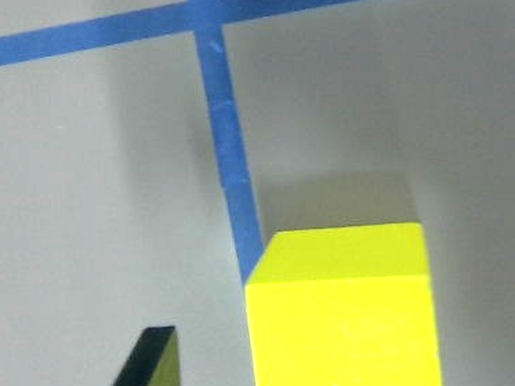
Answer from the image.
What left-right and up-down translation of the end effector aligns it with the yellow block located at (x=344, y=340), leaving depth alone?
0.6 cm left; 0.3 cm down.
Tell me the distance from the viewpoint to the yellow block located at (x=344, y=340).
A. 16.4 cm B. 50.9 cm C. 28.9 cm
A.
